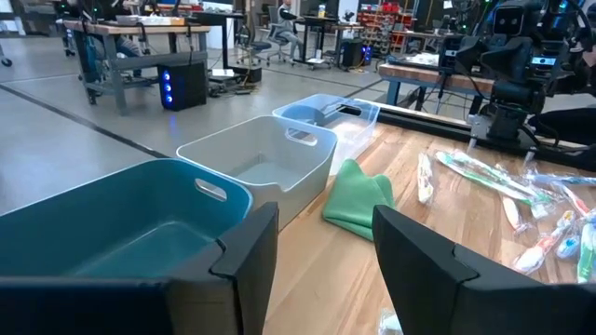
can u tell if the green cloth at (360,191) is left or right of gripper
right
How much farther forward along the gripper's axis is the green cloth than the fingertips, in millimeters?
288 mm
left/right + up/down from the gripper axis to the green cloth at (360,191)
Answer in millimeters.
73 mm right, 116 mm down
